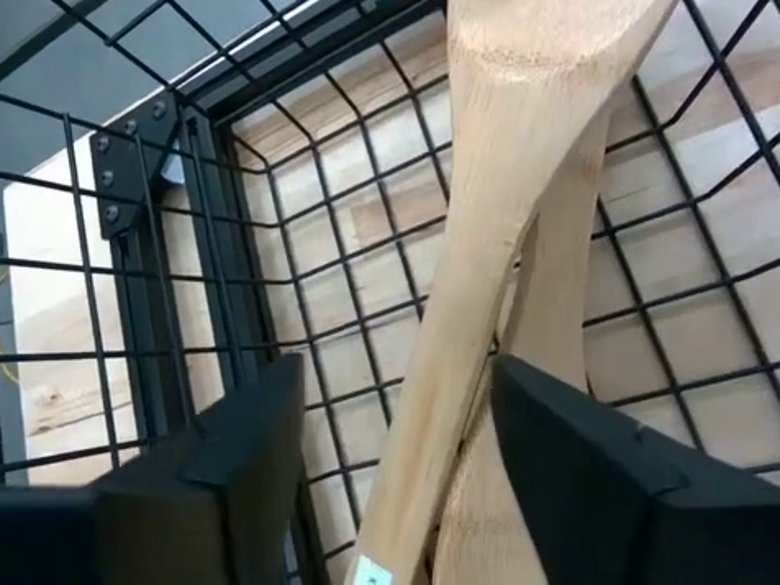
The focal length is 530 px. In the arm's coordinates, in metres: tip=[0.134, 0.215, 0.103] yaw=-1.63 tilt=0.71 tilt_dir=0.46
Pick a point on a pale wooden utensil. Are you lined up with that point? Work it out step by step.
Pale wooden utensil: at (546, 49)
Spot straight below the gripper: (435, 395)
Offset right in the image ≈ 0.035 m
Offset up in the image ≈ 0.084 m
Image right, in the arm's axes = (cos(yaw), sin(yaw)) = (cos(-1.63), sin(-1.63)) = (-0.059, -0.998)
Image up, in the arm's axes = (-sin(yaw), cos(yaw)) = (0.998, -0.059)
Move = offset right × image right + offset up × image up = 0.035 × (-0.059, -0.998) + 0.084 × (0.998, -0.059) = (0.082, -0.040) m
New position = tip + move = (0.134, 0.215) + (0.082, -0.040) = (0.216, 0.175) m
Distance to move = √(0.082² + (-0.040)²) = 0.091 m
Lined up (within 0.02 m)? 0.091 ≥ 0.02, so no
